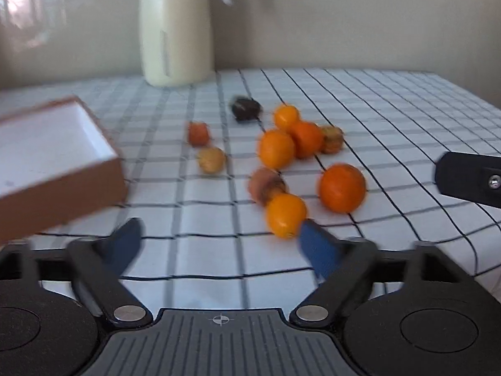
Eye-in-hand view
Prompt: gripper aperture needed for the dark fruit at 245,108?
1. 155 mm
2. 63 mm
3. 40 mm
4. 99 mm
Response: 3

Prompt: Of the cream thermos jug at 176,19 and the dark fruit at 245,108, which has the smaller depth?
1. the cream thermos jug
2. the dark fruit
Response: 2

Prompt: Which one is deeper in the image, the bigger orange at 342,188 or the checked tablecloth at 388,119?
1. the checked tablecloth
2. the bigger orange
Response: 1

